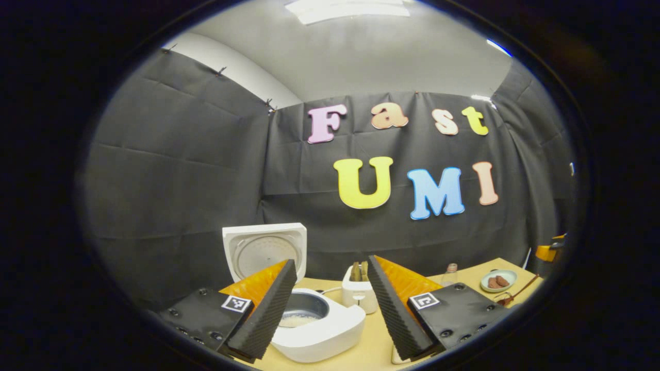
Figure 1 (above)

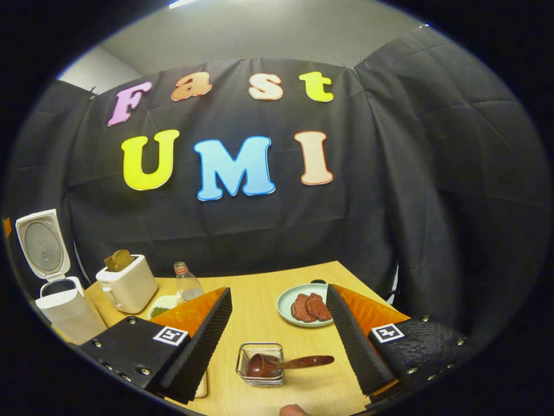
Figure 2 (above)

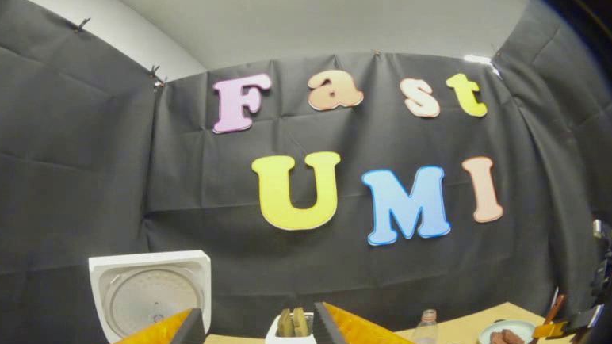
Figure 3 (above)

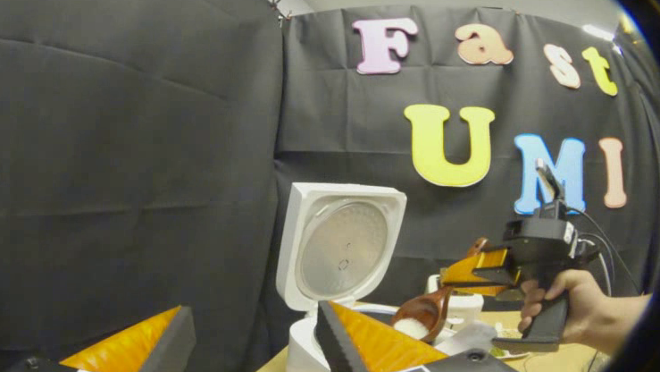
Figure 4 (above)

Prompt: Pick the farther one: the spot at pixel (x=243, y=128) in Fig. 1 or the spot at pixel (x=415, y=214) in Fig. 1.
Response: The spot at pixel (x=243, y=128) in Fig. 1

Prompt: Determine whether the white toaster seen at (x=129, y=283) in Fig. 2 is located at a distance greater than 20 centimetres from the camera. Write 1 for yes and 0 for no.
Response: 1

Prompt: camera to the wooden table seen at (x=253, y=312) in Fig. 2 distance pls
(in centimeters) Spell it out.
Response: Forty-four centimetres

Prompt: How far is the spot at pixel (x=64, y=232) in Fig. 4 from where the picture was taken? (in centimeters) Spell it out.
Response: Forty centimetres

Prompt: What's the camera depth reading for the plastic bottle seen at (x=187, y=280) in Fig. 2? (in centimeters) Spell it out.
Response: Thirty-five centimetres

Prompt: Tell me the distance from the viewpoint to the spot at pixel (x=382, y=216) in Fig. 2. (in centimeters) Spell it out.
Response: Seventy-seven centimetres

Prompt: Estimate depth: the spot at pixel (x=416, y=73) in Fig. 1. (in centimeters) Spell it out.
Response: One hundred seventy-six centimetres

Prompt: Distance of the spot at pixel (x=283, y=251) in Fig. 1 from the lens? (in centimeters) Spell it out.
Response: Forty-six centimetres

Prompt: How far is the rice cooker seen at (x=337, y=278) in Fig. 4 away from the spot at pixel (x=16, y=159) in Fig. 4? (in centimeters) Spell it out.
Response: Seventy centimetres

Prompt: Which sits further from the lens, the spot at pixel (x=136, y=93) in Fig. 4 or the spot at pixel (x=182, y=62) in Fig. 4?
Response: The spot at pixel (x=182, y=62) in Fig. 4

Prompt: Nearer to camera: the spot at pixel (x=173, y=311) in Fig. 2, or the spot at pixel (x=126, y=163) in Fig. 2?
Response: The spot at pixel (x=173, y=311) in Fig. 2

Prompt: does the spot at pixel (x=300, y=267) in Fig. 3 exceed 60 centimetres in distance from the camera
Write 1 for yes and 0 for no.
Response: 1

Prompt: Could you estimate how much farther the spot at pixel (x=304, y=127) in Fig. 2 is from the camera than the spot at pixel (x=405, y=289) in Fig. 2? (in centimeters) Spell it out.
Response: Twenty-two centimetres

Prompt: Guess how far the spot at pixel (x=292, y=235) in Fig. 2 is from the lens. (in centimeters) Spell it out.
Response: Eighty-two centimetres

